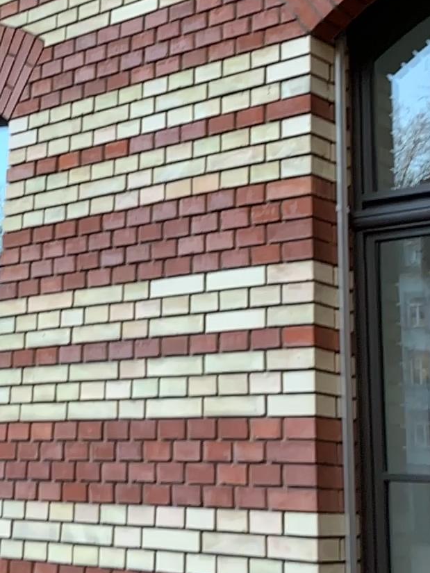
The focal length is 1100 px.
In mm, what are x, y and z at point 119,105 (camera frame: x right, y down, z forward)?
(-365, -697, 4210)

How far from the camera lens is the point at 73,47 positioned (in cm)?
443

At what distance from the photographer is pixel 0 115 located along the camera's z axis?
4639 millimetres

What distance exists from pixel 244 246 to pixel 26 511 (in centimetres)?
134

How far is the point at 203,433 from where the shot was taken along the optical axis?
3762 mm

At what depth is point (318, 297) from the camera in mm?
3608

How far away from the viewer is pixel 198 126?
156 inches

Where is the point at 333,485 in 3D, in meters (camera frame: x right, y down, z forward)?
(0.36, 0.60, 3.51)

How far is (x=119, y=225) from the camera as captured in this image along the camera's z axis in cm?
412

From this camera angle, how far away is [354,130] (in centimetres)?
410

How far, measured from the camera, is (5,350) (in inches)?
174

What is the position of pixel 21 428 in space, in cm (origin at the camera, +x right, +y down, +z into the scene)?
(-74, 54, 431)

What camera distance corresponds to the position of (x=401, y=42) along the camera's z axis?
3.88 meters
